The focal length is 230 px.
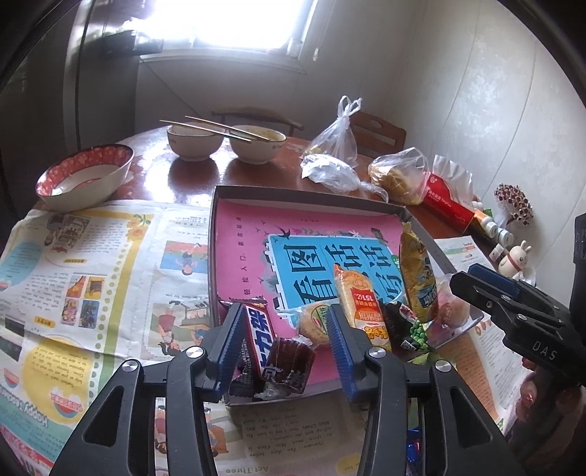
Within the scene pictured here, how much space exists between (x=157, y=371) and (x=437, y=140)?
1.330m

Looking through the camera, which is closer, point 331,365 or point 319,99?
point 331,365

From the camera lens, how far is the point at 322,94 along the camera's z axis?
1059 millimetres

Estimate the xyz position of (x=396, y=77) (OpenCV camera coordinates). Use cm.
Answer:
(69.8, -112.1, 100.8)

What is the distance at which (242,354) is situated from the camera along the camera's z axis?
13.0cm

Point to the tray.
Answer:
(418, 229)

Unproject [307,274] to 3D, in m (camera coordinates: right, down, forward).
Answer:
(0.018, 0.024, 0.224)

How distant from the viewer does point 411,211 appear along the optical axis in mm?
456

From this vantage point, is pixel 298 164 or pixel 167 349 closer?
pixel 167 349

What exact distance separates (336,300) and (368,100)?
142.2 centimetres

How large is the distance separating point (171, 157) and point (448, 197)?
0.643m

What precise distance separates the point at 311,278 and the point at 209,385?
0.543 feet

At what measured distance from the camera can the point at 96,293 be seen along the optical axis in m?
0.146

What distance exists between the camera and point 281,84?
3.216 feet

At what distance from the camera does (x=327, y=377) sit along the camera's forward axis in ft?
0.488

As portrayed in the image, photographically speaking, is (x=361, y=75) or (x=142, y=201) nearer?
(x=142, y=201)

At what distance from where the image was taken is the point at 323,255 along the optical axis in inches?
9.81

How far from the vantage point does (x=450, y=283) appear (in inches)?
5.55
